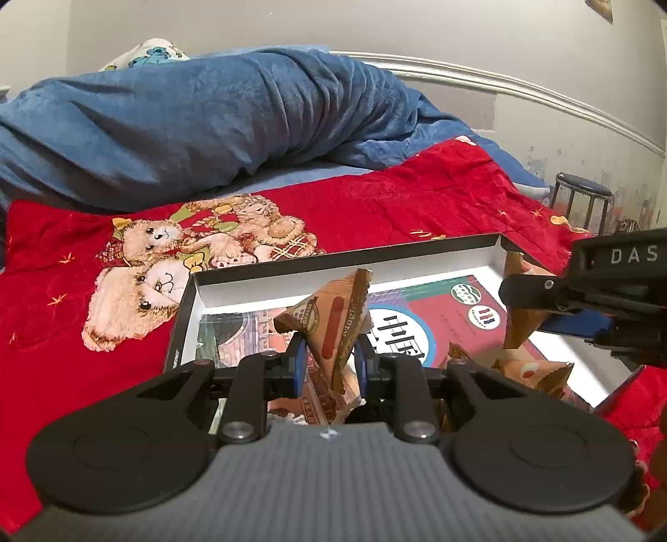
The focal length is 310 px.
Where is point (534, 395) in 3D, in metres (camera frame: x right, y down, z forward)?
(0.054, 0.034, 0.064)

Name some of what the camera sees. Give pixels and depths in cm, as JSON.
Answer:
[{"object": "open box", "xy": [243, 293], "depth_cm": 26.7}, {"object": "red blanket", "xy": [375, 200], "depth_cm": 49.7}, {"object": "brown packet", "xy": [333, 321], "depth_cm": 12.0}]

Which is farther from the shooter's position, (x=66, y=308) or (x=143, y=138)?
(x=143, y=138)

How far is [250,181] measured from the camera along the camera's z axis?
644 mm

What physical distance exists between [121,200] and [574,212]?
1.885 m

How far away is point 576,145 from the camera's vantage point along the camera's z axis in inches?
46.91

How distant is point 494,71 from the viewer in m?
1.006

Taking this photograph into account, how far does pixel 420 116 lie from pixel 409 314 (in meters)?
0.702

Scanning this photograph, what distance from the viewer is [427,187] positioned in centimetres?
56.8

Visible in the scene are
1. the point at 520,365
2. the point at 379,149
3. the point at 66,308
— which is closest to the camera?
the point at 520,365

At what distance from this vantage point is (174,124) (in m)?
0.451

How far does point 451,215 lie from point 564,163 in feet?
4.610

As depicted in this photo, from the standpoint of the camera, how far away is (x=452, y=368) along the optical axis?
0.088 metres

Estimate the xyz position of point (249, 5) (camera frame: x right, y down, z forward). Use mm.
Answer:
(-293, -943, 804)

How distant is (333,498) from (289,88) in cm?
63.7

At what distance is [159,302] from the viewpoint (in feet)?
0.923

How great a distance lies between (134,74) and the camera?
0.409 metres

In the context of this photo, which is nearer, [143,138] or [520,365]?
[520,365]
